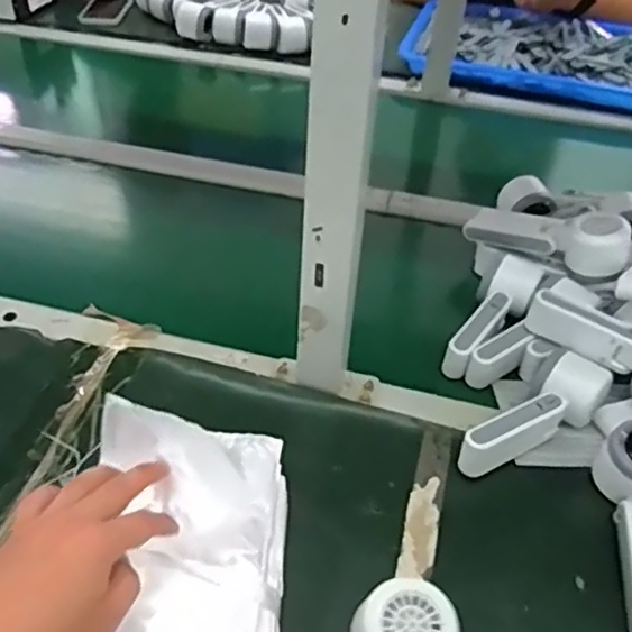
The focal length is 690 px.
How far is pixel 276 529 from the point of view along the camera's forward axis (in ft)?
1.657

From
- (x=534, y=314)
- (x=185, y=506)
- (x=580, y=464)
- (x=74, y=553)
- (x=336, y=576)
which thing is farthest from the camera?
(x=534, y=314)

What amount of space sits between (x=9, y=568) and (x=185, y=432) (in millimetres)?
144

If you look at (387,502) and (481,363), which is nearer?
(387,502)

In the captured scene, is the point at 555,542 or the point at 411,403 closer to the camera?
the point at 555,542

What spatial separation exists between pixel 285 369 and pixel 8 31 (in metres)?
1.024

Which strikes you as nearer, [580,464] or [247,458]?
[247,458]

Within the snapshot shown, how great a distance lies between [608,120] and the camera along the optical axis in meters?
1.129

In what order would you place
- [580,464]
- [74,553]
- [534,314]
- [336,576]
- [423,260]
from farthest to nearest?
1. [423,260]
2. [534,314]
3. [580,464]
4. [336,576]
5. [74,553]

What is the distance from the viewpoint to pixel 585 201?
849 mm

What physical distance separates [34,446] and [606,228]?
575 millimetres

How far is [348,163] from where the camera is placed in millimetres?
480

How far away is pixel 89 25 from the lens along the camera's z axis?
1288mm

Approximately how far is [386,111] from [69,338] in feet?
2.422

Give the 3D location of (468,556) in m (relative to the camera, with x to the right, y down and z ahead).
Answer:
(0.119, 0.188, 0.533)

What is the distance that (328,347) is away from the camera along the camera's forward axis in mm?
599

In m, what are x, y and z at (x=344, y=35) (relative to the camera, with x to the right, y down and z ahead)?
(0.016, -0.167, 0.426)

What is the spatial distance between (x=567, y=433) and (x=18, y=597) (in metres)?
0.467

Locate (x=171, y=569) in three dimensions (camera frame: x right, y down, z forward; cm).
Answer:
(-10.0, 17.5, 46.5)

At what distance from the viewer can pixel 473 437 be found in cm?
55.8

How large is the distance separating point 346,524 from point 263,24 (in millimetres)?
938

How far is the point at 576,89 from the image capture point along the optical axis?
1.127 meters

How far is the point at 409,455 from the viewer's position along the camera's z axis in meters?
0.590
